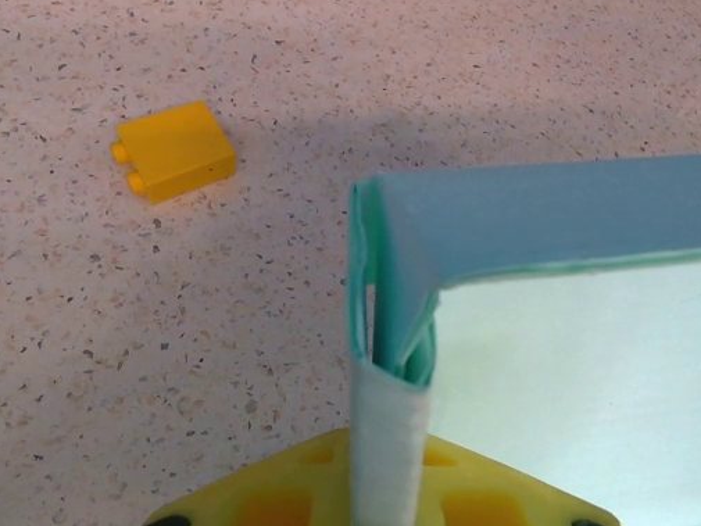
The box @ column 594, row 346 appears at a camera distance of 9 centimetres.
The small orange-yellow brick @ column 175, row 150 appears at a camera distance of 22 centimetres.
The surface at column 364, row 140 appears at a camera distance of 26 centimetres.
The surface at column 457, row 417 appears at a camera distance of 10 centimetres.
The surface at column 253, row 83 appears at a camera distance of 26 centimetres.
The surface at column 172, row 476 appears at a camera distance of 18 centimetres.
